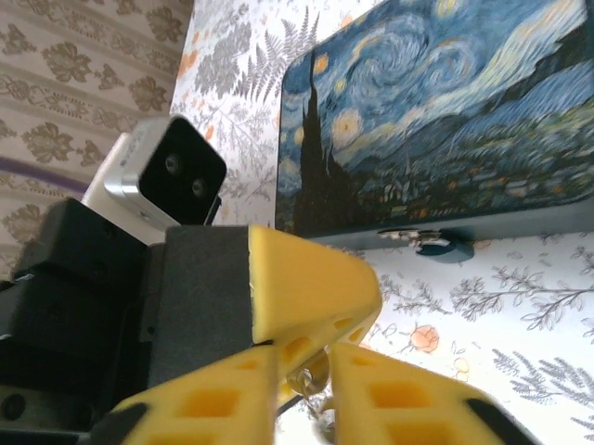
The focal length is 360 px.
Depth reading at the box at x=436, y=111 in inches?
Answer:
6.4 in
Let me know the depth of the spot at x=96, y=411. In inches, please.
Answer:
4.0 in
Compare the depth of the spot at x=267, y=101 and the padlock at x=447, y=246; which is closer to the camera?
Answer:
The padlock at x=447, y=246
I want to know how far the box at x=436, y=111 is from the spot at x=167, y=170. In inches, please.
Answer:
4.8 in
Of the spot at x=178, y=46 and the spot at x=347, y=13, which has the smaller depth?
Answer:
The spot at x=347, y=13
